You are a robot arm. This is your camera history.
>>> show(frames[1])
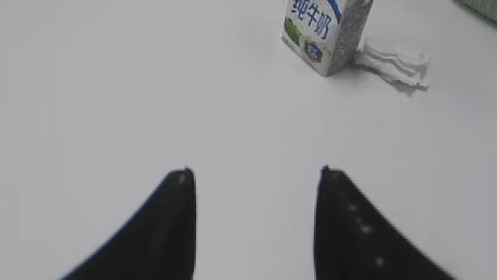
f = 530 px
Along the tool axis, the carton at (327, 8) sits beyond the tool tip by 0.33 meters.
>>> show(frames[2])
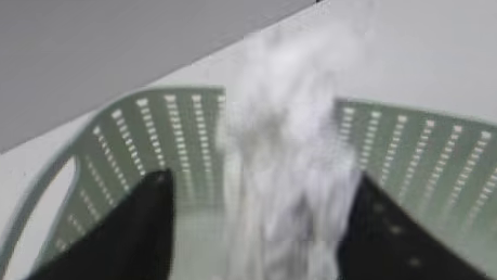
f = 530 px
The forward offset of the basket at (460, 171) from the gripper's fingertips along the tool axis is 0.10 meters.
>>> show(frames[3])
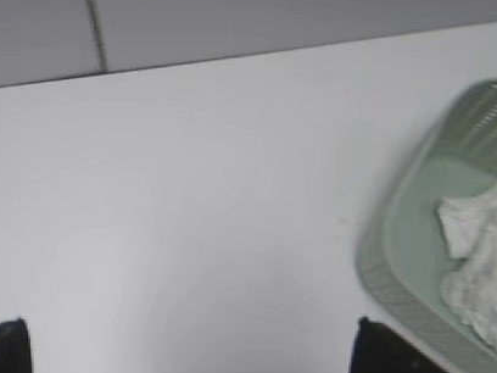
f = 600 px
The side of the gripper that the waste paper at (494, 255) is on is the right.
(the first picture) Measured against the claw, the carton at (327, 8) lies right.
